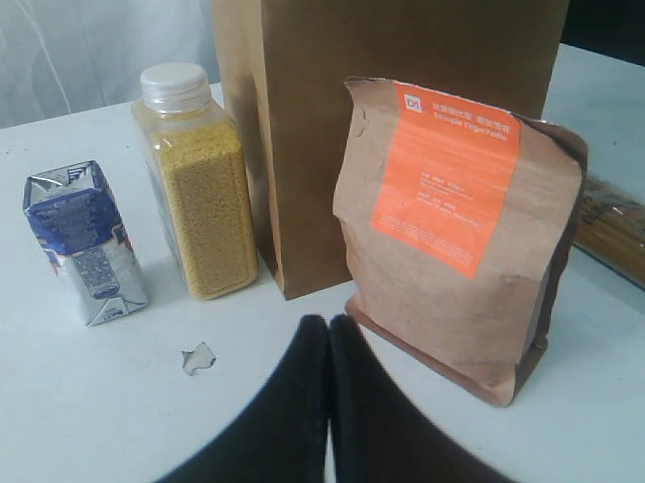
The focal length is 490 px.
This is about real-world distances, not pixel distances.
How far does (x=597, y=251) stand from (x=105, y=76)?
0.701 meters

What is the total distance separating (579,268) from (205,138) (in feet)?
0.985

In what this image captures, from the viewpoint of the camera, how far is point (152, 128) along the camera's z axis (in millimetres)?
307

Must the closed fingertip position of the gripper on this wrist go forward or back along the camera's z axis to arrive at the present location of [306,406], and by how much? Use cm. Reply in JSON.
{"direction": "back", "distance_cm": 4.1}

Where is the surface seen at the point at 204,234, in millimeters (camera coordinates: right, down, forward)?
(-79, 11, 333)

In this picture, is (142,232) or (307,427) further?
(142,232)

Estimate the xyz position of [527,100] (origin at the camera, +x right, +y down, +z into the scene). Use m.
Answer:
(0.142, -0.082, 0.343)

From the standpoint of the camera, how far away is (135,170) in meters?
0.538

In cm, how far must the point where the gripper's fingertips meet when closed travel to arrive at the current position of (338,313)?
23.8

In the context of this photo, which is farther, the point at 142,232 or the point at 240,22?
the point at 142,232

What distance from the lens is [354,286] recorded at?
377 mm

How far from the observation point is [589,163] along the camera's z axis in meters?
0.526

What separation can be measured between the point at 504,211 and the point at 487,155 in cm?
2.7

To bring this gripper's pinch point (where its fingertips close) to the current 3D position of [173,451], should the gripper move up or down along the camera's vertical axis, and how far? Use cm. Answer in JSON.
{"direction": "down", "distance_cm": 9.5}

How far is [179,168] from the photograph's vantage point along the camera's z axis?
11.77 inches

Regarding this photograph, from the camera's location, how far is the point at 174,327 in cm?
34.8

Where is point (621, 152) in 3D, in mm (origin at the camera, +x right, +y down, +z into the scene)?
(325, -72, 543)

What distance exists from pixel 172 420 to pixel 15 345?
13.3 cm

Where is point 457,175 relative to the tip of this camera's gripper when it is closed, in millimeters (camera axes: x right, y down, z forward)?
(65, -53, 123)

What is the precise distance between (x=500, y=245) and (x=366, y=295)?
0.109 meters

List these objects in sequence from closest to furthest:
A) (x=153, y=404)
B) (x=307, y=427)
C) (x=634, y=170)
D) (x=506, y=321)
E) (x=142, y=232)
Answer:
(x=307, y=427) < (x=506, y=321) < (x=153, y=404) < (x=142, y=232) < (x=634, y=170)

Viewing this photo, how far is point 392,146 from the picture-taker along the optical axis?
0.869ft

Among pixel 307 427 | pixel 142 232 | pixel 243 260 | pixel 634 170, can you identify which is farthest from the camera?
pixel 634 170

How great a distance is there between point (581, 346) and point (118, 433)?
29.1cm

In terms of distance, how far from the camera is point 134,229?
0.446 metres

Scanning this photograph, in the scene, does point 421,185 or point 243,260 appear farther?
point 243,260

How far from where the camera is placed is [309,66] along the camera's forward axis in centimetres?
26.8
